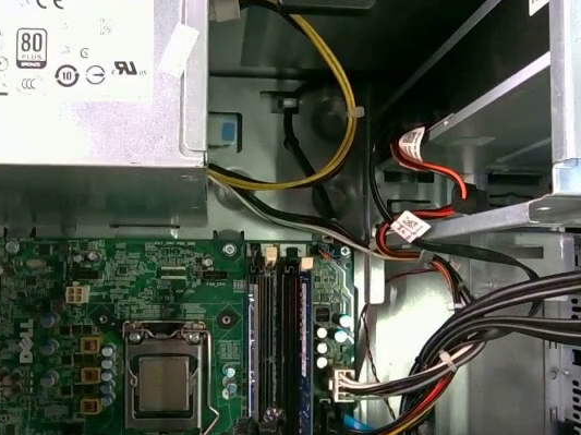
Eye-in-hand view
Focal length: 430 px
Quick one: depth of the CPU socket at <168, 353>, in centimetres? Estimated at 26 cm.
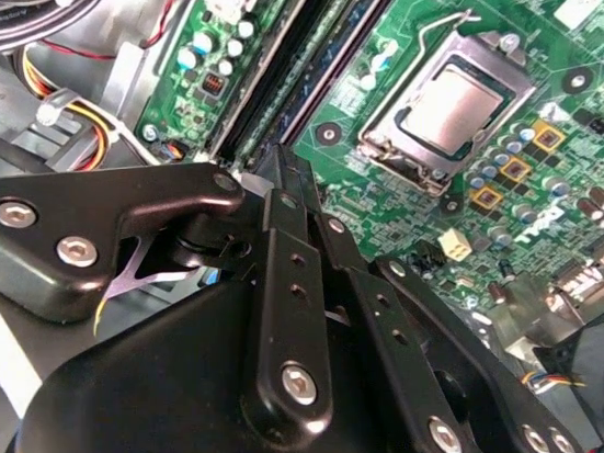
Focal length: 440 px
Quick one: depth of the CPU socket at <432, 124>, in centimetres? Estimated at 19 cm.
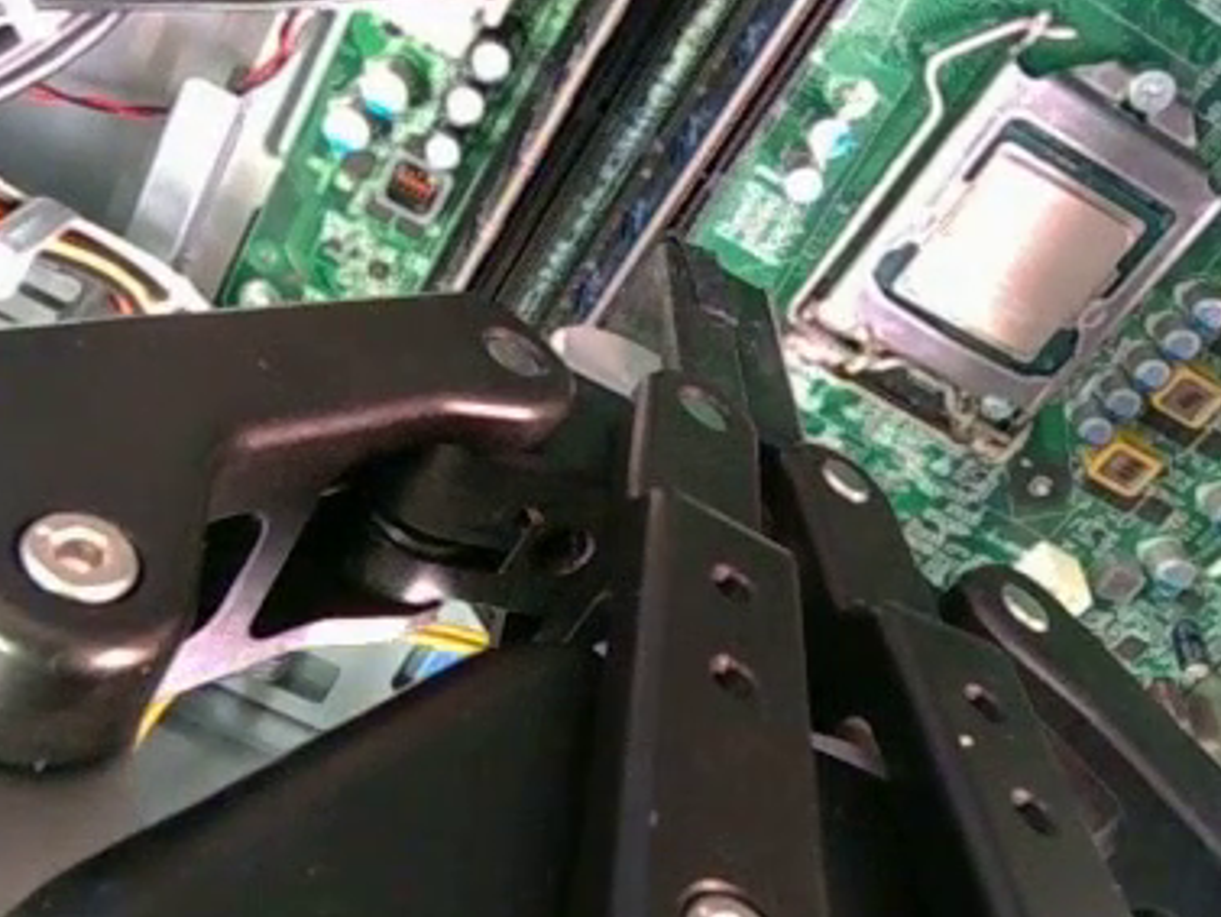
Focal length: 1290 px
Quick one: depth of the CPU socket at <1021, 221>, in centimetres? Estimated at 22 cm.
